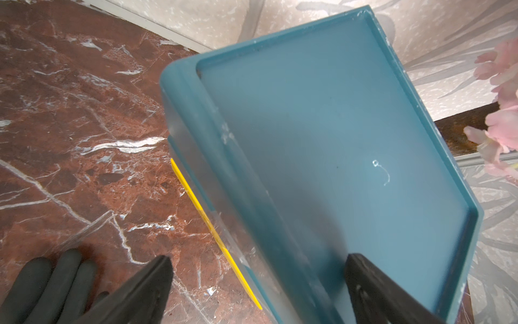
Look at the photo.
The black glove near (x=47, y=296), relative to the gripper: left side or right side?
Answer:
left
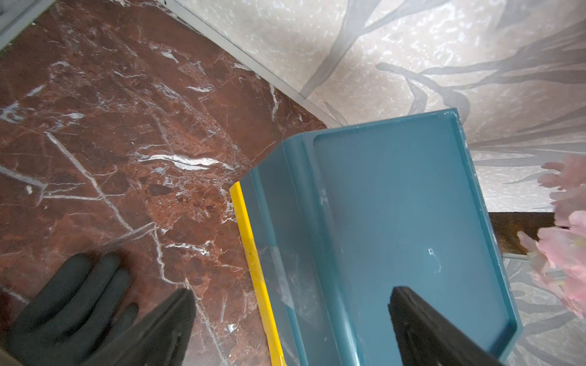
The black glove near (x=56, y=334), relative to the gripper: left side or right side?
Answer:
left
